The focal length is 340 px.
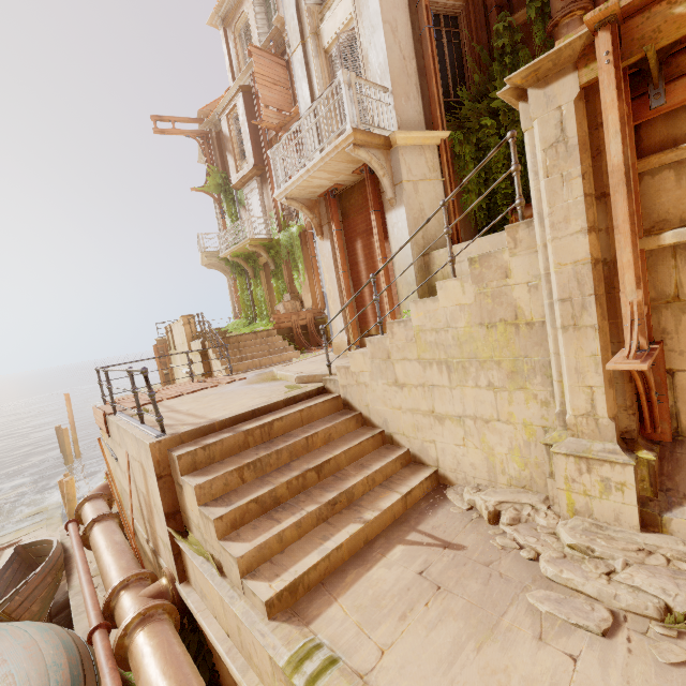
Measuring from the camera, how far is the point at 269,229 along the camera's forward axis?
61.9 ft

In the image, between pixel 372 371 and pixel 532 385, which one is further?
pixel 372 371

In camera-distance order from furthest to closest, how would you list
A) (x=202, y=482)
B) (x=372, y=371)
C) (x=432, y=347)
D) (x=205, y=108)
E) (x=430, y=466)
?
(x=205, y=108), (x=372, y=371), (x=430, y=466), (x=432, y=347), (x=202, y=482)

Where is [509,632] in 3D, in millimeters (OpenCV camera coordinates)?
(1300, 2262, 2676)

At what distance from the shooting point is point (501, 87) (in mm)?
7297

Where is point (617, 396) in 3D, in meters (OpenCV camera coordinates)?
(2.58, 0.50, 3.22)

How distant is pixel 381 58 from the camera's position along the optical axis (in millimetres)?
7203

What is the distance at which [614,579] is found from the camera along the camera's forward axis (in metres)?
2.82

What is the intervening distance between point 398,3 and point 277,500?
9.65 meters

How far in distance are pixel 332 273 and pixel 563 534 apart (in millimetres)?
7664

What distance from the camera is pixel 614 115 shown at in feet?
8.79

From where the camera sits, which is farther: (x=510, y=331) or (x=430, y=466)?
(x=430, y=466)

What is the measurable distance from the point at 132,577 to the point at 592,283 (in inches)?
272

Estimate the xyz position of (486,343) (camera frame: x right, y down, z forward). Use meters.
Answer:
(1.74, 0.01, 4.17)

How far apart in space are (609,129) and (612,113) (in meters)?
0.11

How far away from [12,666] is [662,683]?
6.85m

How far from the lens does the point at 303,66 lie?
30.1 feet

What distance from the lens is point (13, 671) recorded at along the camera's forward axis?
13.9 feet

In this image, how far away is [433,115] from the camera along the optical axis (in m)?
7.36

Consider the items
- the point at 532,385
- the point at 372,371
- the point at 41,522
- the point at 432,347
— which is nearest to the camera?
the point at 532,385

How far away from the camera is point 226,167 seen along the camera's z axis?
21078mm

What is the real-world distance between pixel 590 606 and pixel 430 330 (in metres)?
3.10

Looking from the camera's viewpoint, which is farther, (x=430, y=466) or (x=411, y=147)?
(x=411, y=147)
